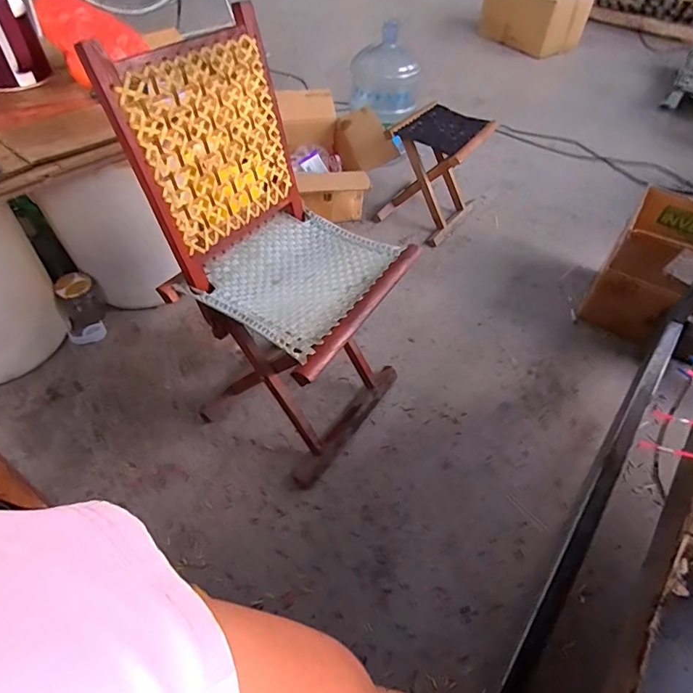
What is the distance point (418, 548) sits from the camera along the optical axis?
2.954ft

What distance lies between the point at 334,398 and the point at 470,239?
2.537 ft

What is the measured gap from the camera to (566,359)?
1204mm

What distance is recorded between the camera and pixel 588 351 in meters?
1.22

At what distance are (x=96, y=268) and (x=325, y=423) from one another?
2.359ft

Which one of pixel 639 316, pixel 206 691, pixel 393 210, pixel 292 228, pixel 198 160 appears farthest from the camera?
pixel 393 210

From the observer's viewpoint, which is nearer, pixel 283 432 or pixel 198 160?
pixel 198 160

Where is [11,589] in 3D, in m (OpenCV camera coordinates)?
(-0.096, 0.070, 0.134)

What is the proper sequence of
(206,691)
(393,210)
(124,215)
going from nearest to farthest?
1. (206,691)
2. (124,215)
3. (393,210)

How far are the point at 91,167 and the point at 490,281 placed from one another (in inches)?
43.01

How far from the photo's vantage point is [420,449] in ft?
3.40

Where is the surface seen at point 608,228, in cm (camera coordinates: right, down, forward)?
(90.7, -40.7, 151.9)

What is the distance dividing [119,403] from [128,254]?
0.38 metres

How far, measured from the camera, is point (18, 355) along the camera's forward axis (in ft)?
3.71

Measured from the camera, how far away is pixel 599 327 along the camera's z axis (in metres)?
1.26

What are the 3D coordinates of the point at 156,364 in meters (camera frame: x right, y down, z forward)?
(-0.499, 0.047, 1.198)

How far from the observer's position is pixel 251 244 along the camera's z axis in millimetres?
859

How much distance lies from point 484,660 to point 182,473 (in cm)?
68.7

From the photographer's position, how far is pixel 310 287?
0.81 meters

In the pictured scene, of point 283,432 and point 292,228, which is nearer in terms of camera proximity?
point 292,228

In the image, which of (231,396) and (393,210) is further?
(393,210)

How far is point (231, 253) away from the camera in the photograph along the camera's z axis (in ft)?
2.74

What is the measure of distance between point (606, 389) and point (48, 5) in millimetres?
1625
